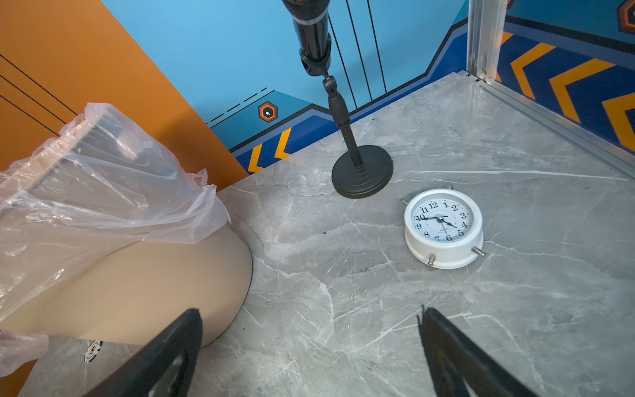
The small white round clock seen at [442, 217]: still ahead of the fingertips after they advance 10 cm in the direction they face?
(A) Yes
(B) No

(A) Yes

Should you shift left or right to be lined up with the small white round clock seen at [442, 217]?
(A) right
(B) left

(A) right

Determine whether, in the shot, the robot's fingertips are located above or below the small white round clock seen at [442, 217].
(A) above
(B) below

(B) below

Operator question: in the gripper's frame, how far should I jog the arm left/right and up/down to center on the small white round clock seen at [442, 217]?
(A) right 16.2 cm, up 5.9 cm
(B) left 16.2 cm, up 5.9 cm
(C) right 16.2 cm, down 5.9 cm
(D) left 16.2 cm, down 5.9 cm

(C) right 16.2 cm, down 5.9 cm

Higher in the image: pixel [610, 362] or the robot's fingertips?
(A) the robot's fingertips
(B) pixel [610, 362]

(A) the robot's fingertips

